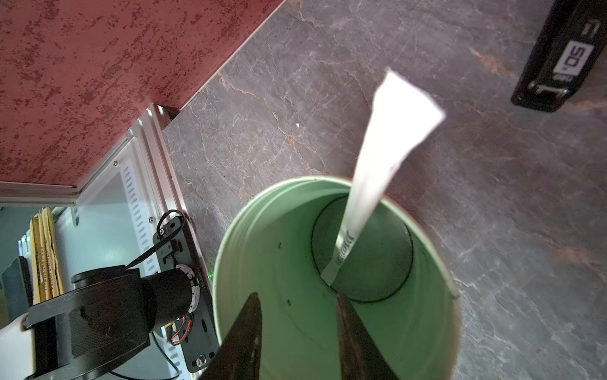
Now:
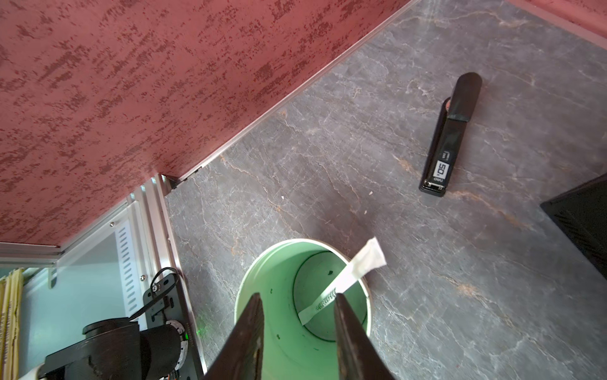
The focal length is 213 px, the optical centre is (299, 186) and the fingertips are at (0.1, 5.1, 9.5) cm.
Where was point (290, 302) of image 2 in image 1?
[307, 256]
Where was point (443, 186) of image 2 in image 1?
[568, 90]
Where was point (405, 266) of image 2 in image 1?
[472, 217]
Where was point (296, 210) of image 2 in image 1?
[315, 141]
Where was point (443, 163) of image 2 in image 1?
[580, 46]
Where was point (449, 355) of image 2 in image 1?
[527, 337]
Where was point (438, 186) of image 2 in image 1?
[557, 93]
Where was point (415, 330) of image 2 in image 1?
[477, 300]
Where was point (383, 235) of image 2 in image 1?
[441, 174]
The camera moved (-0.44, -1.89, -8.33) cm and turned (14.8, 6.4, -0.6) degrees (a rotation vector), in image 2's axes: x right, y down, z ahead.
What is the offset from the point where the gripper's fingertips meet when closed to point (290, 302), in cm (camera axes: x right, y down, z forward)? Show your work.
Match in image 1: (307, 256)
Lens distortion: small, but non-square pixels can throw off triangulation
Estimated depth ~ 28.3 cm
Right of the camera ~ -1.2 cm
Down from the camera ~ 14.4 cm
From the fingertips = (right, down, depth) - fingertips = (-1.2, 14.4, 28.3) - (0.1, 5.1, 9.5) = (-1.3, 9.3, 18.8) cm
Is that point where the fingertips would close? no
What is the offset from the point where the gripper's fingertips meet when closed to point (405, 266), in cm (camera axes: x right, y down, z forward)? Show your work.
Match in image 1: (472, 217)
Lens distortion: small
Without the rotation = (472, 217) rotated by (-14.8, -6.4, 0.6) degrees = (446, 273)
Shift in x = 446 - 405 = 41 px
Pixels from centre = 446 - 299 = 147 px
Depth = (focal length * move right - pixels from centre * move ahead) / shift = (213 * (-0.44) - 147 * (-8.33)) / 41 = (-93.72 - (-1224.51)) / 41 = 1130.79 / 41 = 27.6 cm
Right of the camera ~ 13.7 cm
Down from the camera ~ 9.7 cm
From the fingertips = (right, down, depth) - fingertips = (13.7, 9.7, 27.6) - (0.1, 5.1, 9.5) = (13.6, 4.6, 18.1) cm
Is that point where the fingertips would close? no
